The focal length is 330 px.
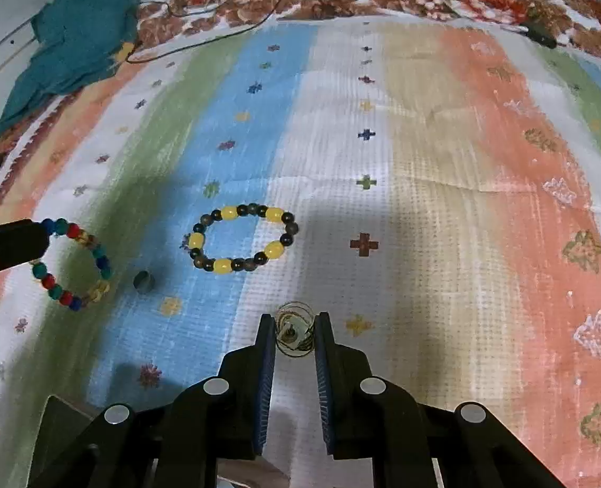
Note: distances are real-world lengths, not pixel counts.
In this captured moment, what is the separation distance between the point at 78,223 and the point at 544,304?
443 millimetres

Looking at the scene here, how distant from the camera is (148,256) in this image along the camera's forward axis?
0.862 feet

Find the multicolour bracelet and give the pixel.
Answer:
(75, 269)

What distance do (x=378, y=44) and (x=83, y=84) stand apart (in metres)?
0.639

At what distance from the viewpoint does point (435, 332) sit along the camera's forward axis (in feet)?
0.615

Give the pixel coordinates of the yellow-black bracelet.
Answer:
(242,238)

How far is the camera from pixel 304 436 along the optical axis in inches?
6.61

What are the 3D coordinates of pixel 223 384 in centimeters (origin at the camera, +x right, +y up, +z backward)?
(-2.0, -3.7, -7.7)

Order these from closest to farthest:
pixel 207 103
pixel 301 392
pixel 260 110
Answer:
1. pixel 301 392
2. pixel 260 110
3. pixel 207 103

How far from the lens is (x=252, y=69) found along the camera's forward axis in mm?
410

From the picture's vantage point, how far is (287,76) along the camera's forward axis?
38.1 centimetres

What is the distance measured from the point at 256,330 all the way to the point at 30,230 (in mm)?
154

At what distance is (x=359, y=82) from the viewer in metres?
0.349

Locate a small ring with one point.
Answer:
[144, 280]

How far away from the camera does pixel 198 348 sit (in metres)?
0.211

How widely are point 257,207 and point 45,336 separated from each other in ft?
0.786

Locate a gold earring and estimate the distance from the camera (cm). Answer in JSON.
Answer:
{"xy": [294, 329], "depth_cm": 12.3}

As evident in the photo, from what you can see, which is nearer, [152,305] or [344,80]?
[152,305]

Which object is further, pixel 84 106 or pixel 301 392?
pixel 84 106

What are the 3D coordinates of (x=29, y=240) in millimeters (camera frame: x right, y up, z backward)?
(-135, 2, -120)

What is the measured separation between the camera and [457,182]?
0.802ft
